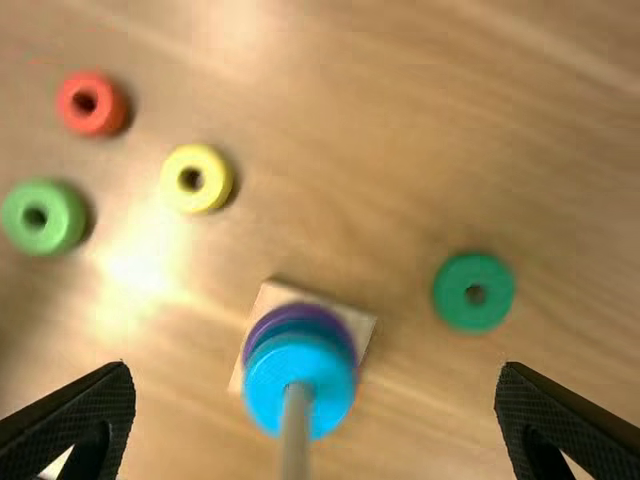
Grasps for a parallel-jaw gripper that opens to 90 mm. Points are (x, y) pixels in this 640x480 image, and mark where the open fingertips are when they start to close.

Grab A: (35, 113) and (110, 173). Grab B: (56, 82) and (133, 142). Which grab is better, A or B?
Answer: B

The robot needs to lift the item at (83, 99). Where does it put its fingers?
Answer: [[83, 148], [114, 66]]

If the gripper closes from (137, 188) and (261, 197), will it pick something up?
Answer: Yes

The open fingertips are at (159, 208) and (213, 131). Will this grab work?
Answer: Yes

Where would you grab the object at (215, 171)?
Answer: [[192, 225], [207, 134]]

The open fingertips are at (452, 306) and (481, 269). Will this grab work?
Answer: No

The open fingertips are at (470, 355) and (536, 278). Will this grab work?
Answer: No

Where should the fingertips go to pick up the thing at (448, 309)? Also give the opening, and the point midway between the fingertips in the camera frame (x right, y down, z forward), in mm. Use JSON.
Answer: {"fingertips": [[439, 332], [493, 242]], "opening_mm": 77, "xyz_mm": [113, 34, 285]}

